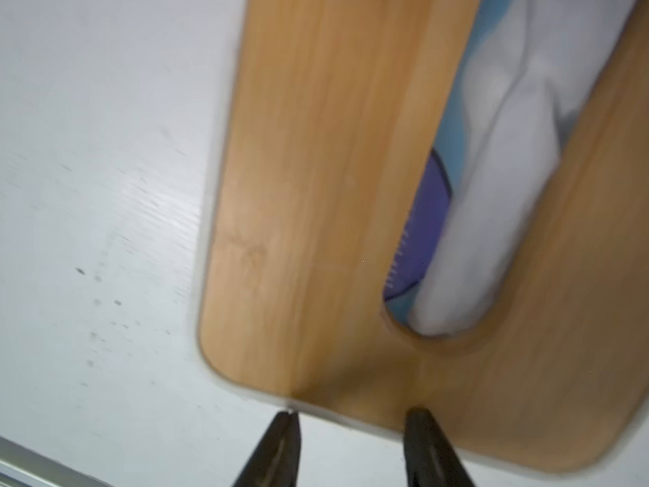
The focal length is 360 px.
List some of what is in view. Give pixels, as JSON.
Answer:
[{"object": "tissue paper", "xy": [520, 134]}, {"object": "lid", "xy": [330, 189]}]

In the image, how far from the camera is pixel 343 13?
8.0 cm

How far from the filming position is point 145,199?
0.163 metres

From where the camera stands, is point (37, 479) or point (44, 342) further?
point (37, 479)

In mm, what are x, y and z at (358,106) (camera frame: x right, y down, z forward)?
(9, -32, 86)

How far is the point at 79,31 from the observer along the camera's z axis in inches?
5.67

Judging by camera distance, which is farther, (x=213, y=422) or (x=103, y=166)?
(x=213, y=422)

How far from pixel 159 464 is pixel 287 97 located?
20.9 cm

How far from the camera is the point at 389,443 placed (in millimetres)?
190

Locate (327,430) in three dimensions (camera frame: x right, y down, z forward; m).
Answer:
(0.002, 0.092, 0.192)

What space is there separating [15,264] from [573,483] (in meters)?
0.301

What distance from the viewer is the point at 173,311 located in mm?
179

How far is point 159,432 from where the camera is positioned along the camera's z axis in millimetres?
204

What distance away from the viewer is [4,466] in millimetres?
222

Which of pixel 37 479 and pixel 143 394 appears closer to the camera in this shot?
pixel 143 394

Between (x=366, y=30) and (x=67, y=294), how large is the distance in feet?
0.600

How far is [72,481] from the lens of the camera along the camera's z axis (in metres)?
0.222

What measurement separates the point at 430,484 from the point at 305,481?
0.520 ft
